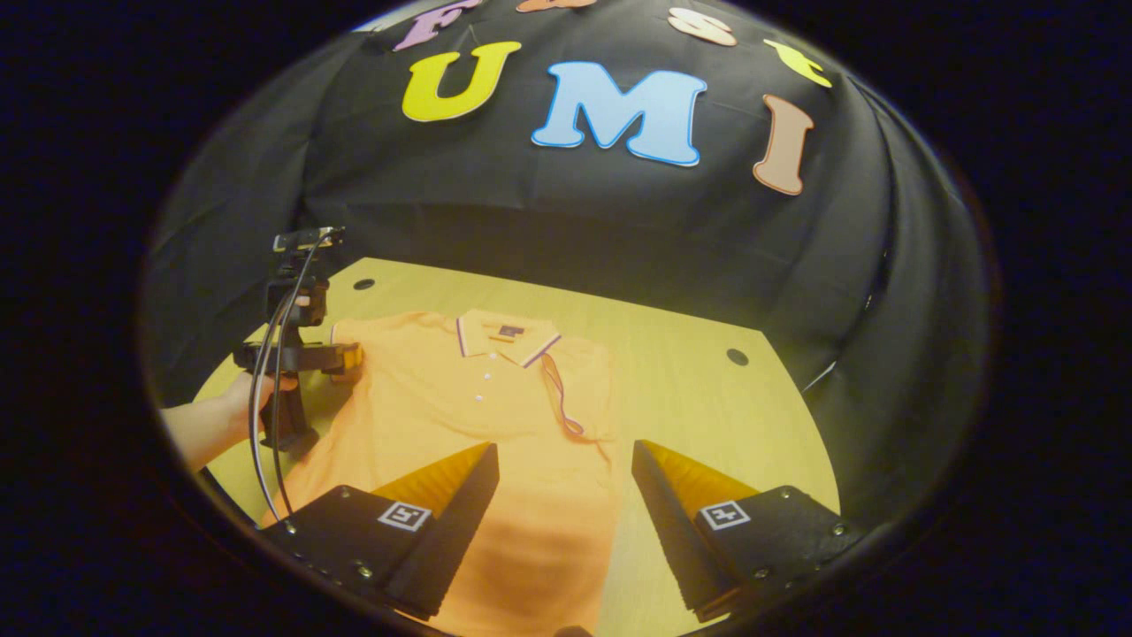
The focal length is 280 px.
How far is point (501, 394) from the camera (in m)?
0.34
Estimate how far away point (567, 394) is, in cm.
34.0
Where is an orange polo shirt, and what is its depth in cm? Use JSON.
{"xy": [473, 379], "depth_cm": 36.0}
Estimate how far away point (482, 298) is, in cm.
54.6
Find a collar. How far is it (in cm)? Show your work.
Location: (481, 324)
Edge pixels: (456, 331), (550, 346)
Span in the image = √((550 − 456)² + (346 − 331)²) = 95 px
True span ≈ 15.5 cm
Distance = focal length × true span / span in the image = 280 × 15.5 / 95 = 45.7 cm
